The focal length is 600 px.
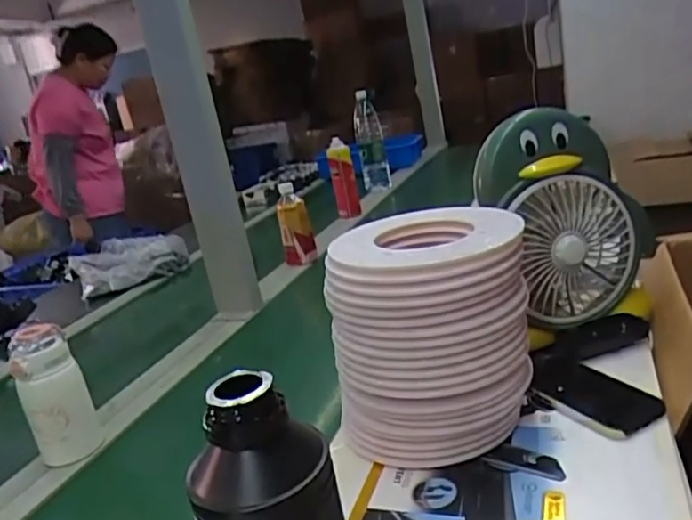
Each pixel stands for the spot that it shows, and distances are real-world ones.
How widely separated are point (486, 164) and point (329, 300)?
1.017ft

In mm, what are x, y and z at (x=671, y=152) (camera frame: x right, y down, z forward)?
(1161, -383, 2155)

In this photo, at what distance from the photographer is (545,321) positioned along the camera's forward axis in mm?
758

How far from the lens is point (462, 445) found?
1.914 feet

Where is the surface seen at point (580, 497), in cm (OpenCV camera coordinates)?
(20.6, 20.8, 53.0)

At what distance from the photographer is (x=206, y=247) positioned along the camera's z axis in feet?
4.028

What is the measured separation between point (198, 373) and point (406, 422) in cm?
45.6

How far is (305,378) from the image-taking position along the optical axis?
1108mm

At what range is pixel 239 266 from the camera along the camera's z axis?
1253mm

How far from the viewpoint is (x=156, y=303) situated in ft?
4.952

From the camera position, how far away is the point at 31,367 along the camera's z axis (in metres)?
0.699

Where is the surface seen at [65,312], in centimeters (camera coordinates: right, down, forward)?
(-75.9, 14.3, 163.1)

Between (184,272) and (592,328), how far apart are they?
3.691 ft

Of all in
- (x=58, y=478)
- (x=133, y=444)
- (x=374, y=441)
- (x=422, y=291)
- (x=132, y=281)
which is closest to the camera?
(x=422, y=291)

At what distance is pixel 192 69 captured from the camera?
3.445 feet

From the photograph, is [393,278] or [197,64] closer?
[393,278]

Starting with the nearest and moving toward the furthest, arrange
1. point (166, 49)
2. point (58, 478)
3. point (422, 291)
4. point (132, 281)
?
point (422, 291) < point (58, 478) < point (166, 49) < point (132, 281)

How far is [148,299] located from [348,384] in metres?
1.015

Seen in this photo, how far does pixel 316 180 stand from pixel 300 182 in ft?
0.250

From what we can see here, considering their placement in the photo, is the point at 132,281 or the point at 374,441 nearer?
the point at 374,441

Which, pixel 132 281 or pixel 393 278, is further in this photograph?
pixel 132 281

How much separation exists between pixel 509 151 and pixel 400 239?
0.674 feet

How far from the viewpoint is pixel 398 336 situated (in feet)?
1.771
